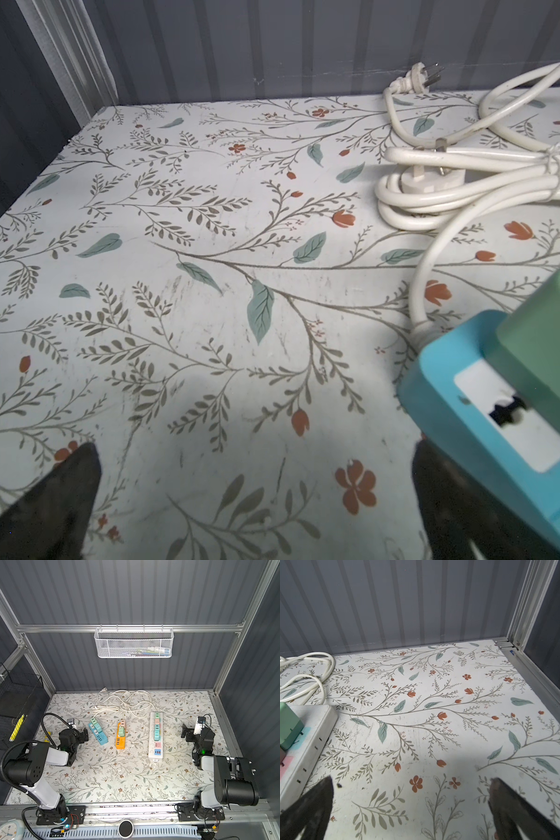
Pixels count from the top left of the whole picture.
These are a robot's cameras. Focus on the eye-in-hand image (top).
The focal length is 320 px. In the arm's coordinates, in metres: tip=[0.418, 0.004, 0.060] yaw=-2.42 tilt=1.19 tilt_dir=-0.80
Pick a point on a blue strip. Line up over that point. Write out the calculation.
Blue strip: pixel (485, 436)
Where the gripper would land: (266, 493)
Error right in the image: about 0.077 m
Error up in the image: about 0.008 m
Image right, in the arm's axes = (cos(yaw), sin(yaw)) = (cos(-2.42), sin(-2.42)) = (-0.751, -0.661)
Image up, in the arm's axes = (-sin(yaw), cos(yaw)) = (0.661, -0.751)
Move = error right * image right + error up * image up = 0.077 * (-0.751, -0.661) + 0.008 * (0.661, -0.751) = (-0.053, -0.057) m
Goal = tip + move = (0.418, 0.004) + (-0.053, -0.057) = (0.365, -0.053) m
Distance to move = sqrt((-0.053)^2 + (-0.057)^2) = 0.078 m
Lined up already (within 0.02 m)? 0.078 >= 0.02, so no
